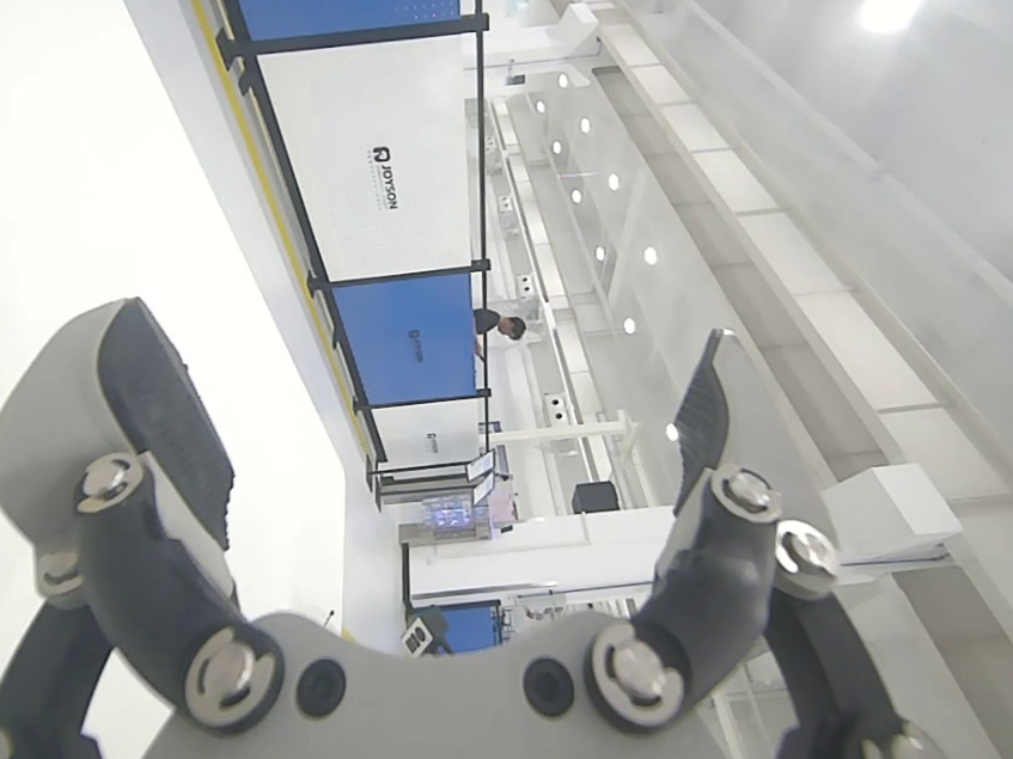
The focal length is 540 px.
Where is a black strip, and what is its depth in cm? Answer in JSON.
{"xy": [462, 25], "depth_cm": 206.9}
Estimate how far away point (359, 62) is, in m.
2.201
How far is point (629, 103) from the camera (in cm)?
543.4
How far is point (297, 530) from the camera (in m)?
0.696
